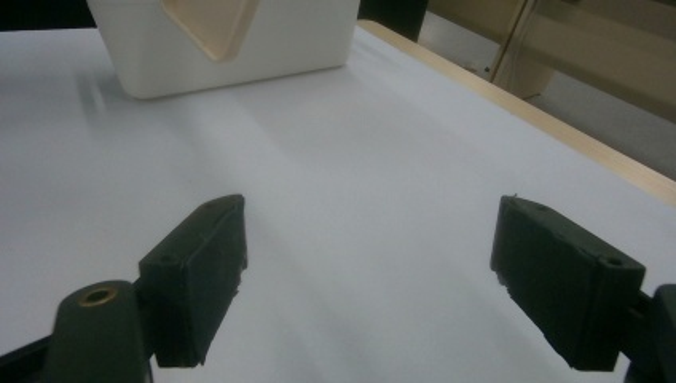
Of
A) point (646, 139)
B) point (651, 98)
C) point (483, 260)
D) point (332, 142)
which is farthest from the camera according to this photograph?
point (646, 139)

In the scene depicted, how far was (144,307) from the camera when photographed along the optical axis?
0.067m

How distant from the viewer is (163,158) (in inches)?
10.98

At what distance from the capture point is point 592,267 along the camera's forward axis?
0.065m

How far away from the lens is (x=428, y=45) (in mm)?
2488

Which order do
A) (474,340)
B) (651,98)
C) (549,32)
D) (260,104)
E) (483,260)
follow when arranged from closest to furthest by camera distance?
1. (474,340)
2. (483,260)
3. (260,104)
4. (651,98)
5. (549,32)

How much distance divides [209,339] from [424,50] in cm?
60.5

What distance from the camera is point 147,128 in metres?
0.306

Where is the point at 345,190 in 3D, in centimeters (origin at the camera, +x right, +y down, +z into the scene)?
(0.7, -0.2, 27.5)

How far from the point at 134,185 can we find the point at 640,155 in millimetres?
2188

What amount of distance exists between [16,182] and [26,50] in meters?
0.236

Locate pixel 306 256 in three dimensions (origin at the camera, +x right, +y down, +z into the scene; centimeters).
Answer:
(-1.9, 4.1, 22.5)

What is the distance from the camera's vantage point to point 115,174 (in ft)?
0.853

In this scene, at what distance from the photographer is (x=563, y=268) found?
7.2 cm

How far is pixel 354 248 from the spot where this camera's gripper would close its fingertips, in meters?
0.126

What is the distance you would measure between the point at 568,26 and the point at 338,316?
68.16 inches

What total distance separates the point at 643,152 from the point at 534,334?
209.9cm

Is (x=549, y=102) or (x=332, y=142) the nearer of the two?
(x=332, y=142)

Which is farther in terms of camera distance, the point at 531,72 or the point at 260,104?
the point at 531,72

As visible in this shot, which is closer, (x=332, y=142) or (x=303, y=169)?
(x=303, y=169)

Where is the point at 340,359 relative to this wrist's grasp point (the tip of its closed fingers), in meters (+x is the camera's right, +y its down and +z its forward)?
(-0.007, 0.079, 0.068)

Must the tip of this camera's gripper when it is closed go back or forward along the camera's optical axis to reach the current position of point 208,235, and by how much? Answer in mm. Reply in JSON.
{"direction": "back", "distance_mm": 37}

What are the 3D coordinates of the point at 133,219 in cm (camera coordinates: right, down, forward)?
(-13.7, 1.8, 23.1)

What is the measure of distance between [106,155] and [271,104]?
15.7cm

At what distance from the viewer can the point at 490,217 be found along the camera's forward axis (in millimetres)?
270

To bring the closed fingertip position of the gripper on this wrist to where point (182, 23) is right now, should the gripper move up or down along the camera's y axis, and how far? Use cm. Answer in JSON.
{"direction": "up", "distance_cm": 13.3}

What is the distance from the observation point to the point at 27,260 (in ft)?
0.661
